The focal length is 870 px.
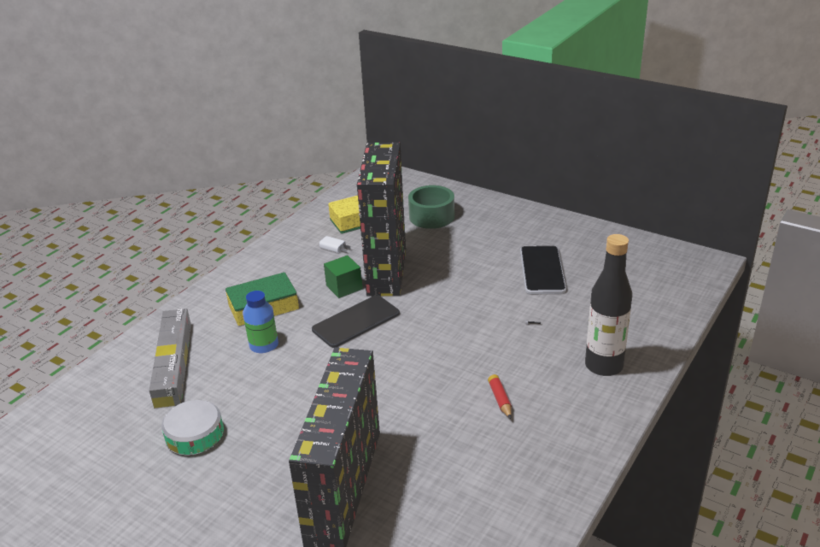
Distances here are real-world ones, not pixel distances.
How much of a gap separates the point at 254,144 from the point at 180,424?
270.0 centimetres

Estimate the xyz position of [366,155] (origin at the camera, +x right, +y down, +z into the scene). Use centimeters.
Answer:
(-7.6, -20.4, 150.3)

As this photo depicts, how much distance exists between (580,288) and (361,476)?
22.95 inches

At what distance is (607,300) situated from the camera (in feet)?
4.162

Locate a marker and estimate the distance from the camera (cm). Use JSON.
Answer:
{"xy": [500, 394], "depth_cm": 129.5}

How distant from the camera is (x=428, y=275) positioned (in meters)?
1.593

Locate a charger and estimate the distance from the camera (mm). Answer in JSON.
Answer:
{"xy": [333, 244], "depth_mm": 1665}

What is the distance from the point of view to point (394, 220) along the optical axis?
4.773 ft

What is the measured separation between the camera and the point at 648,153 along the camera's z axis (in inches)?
63.11

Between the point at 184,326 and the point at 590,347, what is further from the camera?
the point at 184,326

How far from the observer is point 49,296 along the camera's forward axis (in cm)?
322.3

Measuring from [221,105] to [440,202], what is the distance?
2.159 metres

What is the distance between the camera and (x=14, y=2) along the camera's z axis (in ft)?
10.872

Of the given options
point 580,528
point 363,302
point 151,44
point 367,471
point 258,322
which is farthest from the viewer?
point 151,44

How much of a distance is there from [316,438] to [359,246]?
27.24 inches

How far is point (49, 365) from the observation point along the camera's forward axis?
113.70 inches

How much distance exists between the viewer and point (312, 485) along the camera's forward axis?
1.030 metres

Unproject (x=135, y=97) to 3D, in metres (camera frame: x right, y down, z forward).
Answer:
(-1.140, -0.732, 3.598)

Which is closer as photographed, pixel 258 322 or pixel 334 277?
pixel 258 322
